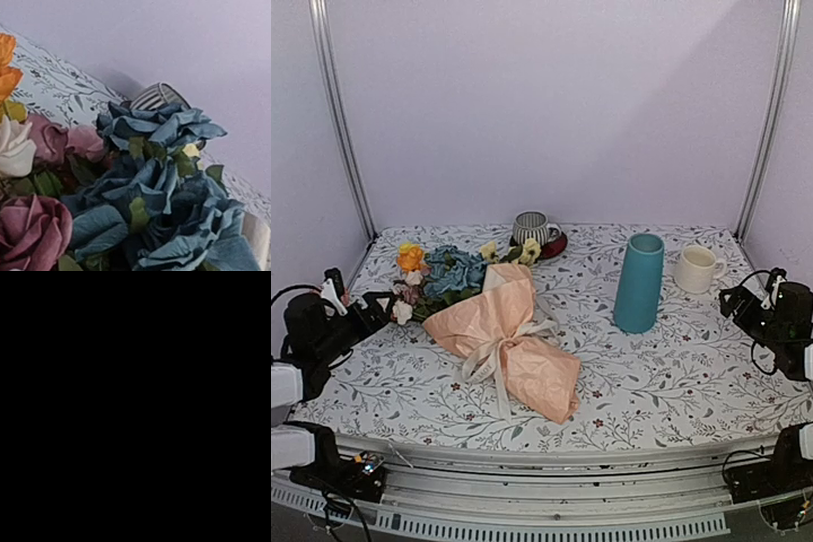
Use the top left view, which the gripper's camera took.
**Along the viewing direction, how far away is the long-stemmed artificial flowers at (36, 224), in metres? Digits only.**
0.167

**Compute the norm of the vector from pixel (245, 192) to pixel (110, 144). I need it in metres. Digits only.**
0.665

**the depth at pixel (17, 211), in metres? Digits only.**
0.168

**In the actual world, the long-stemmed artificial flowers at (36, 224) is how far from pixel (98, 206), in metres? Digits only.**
0.051

